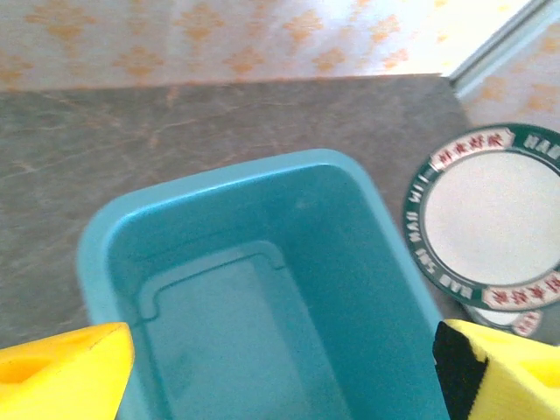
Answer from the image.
Tell me the sideways offset of the bin seen at (385,290) relative to the end effector. Report lengths in centimeters. Answer in JSON. Use signs: + is right.
Answer: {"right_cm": 9.0}
